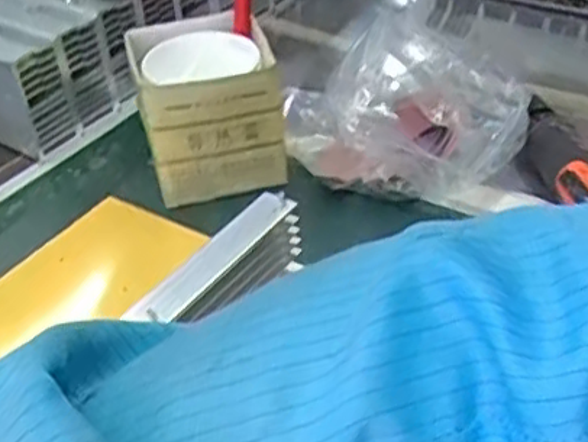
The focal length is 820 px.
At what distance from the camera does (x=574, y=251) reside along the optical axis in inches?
8.11

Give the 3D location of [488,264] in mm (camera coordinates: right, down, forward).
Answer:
(49, 11, 209)

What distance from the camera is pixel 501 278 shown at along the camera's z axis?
205 millimetres

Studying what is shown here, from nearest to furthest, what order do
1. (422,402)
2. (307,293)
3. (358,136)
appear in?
(422,402), (307,293), (358,136)

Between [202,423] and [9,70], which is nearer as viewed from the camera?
[202,423]

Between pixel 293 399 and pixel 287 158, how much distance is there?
484 millimetres

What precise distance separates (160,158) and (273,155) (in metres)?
0.092

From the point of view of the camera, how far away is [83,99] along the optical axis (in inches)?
30.21

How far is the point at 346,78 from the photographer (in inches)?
24.28

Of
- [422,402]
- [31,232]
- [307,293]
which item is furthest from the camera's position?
[31,232]

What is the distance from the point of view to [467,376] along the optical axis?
0.202 meters

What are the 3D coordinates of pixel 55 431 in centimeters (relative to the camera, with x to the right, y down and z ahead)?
(-5.8, 5.1, 19.6)

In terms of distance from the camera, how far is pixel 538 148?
65.6 centimetres

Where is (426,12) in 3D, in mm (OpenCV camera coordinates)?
(157, -248, 986)

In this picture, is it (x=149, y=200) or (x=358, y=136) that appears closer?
(x=358, y=136)

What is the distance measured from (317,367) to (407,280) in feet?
0.104

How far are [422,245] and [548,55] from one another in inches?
30.95

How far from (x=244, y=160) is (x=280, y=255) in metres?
0.156

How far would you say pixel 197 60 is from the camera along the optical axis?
66.8 cm

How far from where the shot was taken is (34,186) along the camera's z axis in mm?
710

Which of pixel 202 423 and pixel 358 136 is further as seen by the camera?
pixel 358 136

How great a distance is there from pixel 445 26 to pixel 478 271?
0.821m

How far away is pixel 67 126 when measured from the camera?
751 mm
